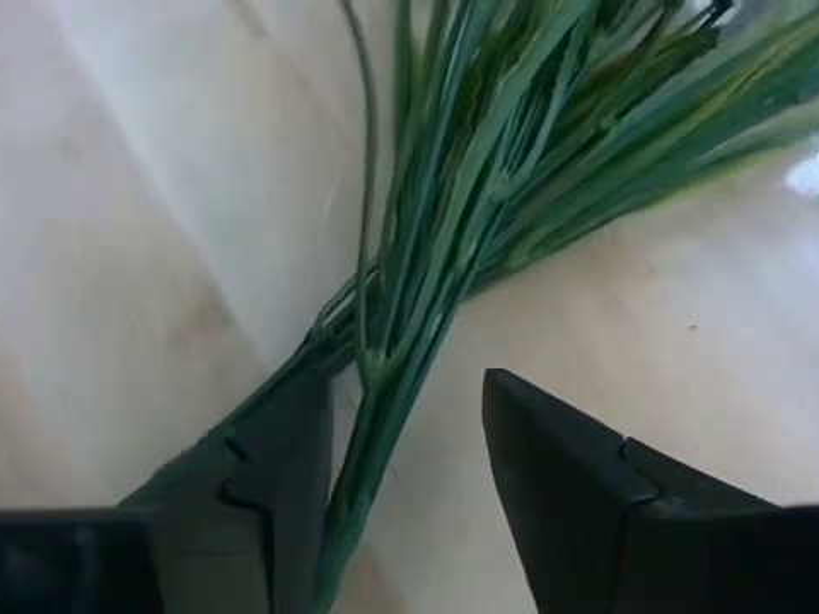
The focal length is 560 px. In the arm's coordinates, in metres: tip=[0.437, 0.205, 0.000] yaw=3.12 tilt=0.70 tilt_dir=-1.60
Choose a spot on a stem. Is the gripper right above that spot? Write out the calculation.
Stem: pixel (345, 486)
Going straight down, the gripper lands at: (419, 402)
Offset right in the picture ≈ -0.016 m
Offset up in the picture ≈ -0.017 m
Picture right, in the arm's axes = (cos(yaw), sin(yaw)) = (cos(3.12), sin(3.12)) = (-1.000, 0.022)
Picture up, in the arm's axes = (-sin(yaw), cos(yaw)) = (-0.022, -1.000)
Move = offset right × picture right + offset up × picture up = -0.016 × (-1.000, 0.022) + (-0.017) × (-0.022, -1.000) = (0.016, 0.017) m
Target = tip + move = (0.437, 0.205) + (0.016, 0.017) = (0.453, 0.222) m
Length of the move = √(0.016² + 0.017²) = 0.023 m
Lined up (within 0.02 m)? 0.023 ≥ 0.02, so no
